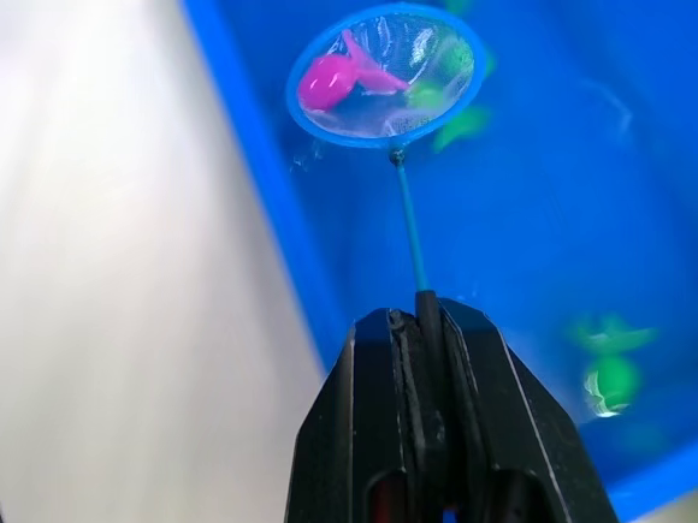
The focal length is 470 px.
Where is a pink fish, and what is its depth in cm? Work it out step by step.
Position in the image: (332, 75)
Edge pixels: (327, 111), (373, 60)
Apparent size = sqrt((373 - 327)**2 + (111 - 60)**2) = 69 px
Physical size ~ 2.6 cm
Depth = focal length * physical size / apparent size = 470 * 2.6 / 69 = 17.7 cm
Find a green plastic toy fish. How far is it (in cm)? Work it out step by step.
Position in the image: (614, 378)
Edge pixels: (609, 317), (630, 403)
Apparent size = sqrt((630 - 609)**2 + (403 - 317)**2) = 89 px
Physical size ~ 3.2 cm
Depth = focal length * physical size / apparent size = 470 * 3.2 / 89 = 16.9 cm
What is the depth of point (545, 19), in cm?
21.6
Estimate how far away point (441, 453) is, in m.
0.06
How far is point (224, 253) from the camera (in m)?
0.20
